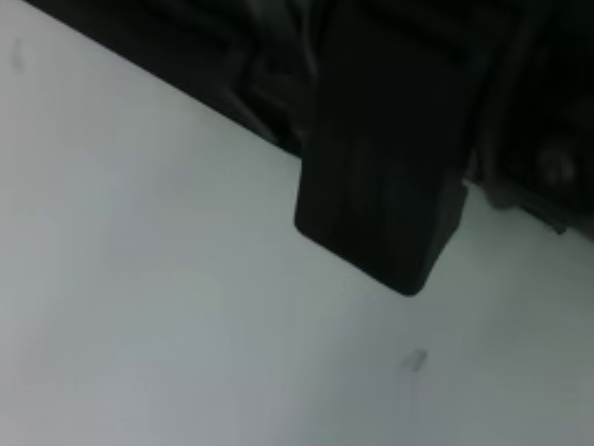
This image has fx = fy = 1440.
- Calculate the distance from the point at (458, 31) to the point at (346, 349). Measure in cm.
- They're about 12.0 cm apart.
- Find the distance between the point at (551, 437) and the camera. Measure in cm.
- Approximately 29.0 cm.
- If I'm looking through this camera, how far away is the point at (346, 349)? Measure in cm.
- The camera is 29.7 cm from the point at (346, 349).
